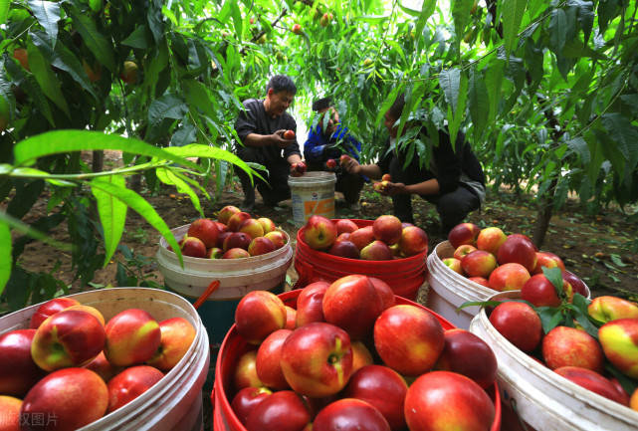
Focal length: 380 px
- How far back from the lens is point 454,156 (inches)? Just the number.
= 55.4
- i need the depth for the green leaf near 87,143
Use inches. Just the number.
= 11.0
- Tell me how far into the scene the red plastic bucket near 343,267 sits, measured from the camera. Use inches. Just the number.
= 31.4
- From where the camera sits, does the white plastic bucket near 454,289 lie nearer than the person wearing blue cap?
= yep
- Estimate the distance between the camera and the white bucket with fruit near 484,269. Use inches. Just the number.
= 31.1
